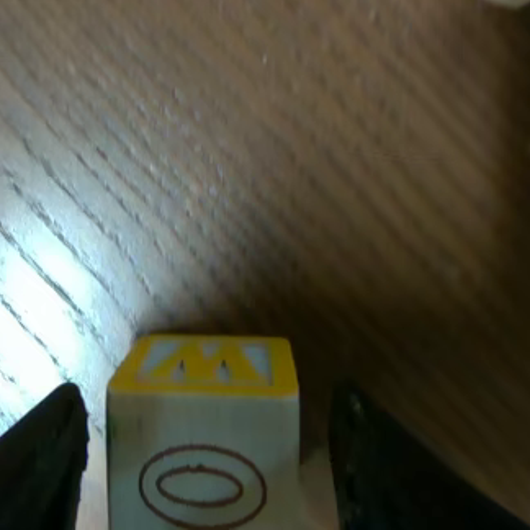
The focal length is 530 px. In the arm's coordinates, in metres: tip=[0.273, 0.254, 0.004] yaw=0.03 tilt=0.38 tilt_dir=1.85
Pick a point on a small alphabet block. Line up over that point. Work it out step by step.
Small alphabet block: at (205, 437)
Where the gripper would land: (196, 428)
Offset right in the picture ~ 0.003 m
Offset up in the picture ~ 0.005 m
Picture right, in the arm's axes = (cos(yaw), sin(yaw)) = (cos(0.03), sin(0.03)) = (1.000, 0.030)
Picture up, in the arm's axes = (-sin(yaw), cos(yaw)) = (-0.030, 1.000)
Move = offset right * picture right + offset up * picture up = 0.003 * (1.000, 0.030) + 0.005 * (-0.030, 1.000) = (0.003, 0.005) m
Goal = tip + move = (0.273, 0.254) + (0.003, 0.005) = (0.276, 0.259) m
Length of the move = sqrt(0.003**2 + 0.005**2) = 0.006 m
Already lined up (within 0.02 m)? 0.006 < 0.02, so yes
